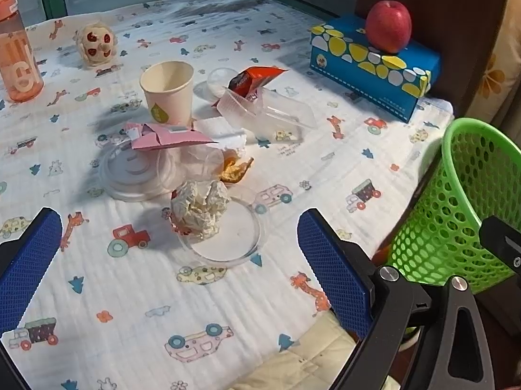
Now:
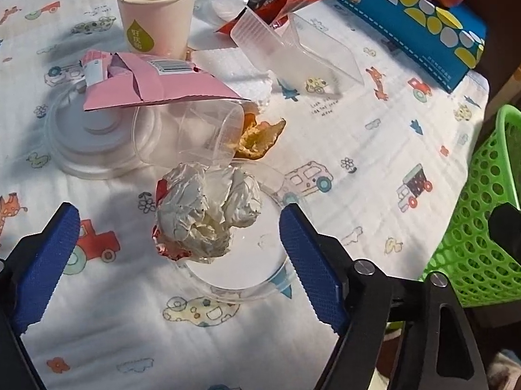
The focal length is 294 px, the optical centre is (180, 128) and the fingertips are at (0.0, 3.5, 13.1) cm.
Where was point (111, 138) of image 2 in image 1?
[144, 175]
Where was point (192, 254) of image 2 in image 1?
[192, 230]
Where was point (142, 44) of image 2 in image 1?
[161, 118]
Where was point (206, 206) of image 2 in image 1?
[195, 194]
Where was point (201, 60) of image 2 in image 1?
[199, 126]
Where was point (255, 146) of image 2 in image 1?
[233, 175]
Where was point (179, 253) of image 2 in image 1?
[185, 230]
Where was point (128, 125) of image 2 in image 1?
[154, 166]
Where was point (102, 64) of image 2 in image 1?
[138, 130]
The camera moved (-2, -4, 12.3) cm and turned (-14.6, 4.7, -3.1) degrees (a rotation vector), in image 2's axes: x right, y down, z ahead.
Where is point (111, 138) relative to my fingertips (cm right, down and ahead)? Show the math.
Match in image 1: (144, 175)
Lens distortion: small
With the camera's turn undone = (144, 175) rotated by (14.6, -4.7, 3.1) degrees = (119, 97)
Shift in y = 97 - 138 = -41 px
Pixels from centre = 97 - 128 = -31 px
Depth = (focal length * move down - pixels from centre * move ahead) / shift = (294 * (-4) - (-31) * 12.3) / (-41) = (-1176 - (-381.3)) / (-41) = -794.7 / (-41) = 19.4 cm
Right of the camera = (x - centre x) * depth / focal length = (111 - 180) * 19.4 / 294 = -4.6 cm
Down from the camera = (y - centre y) * depth / focal length = (138 - 128) * 19.4 / 294 = 0.7 cm
From the fingertips = (right, down, depth) - fingertips = (-4.6, 0.7, 19.4) - (0.0, 3.5, 13.1) = (-4.6, -2.8, 6.3) cm
Between the fingers? no
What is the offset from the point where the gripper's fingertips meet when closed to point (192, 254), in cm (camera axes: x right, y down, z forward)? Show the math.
Match in image 1: (192, 230)
Lens distortion: small
With the camera's turn undone = (192, 230) rotated by (14.6, -4.7, 3.1) degrees = (164, 151)
Shift in y = 151 - 254 = -103 px
Pixels from centre = 151 - 128 = 23 px
Depth = (focal length * move down - pixels from centre * move ahead) / shift = (294 * (-4) - 23 * 12.3) / (-103) = (-1176 - 282.9) / (-103) = -1458.9 / (-103) = 14.2 cm
Right of the camera ~ 0.7 cm
Down from the camera ~ 6.5 cm
From the fingertips = (right, down, depth) - fingertips = (0.7, 6.5, 14.2) - (0.0, 3.5, 13.1) = (0.7, 3.0, 1.1) cm
Between the fingers? no
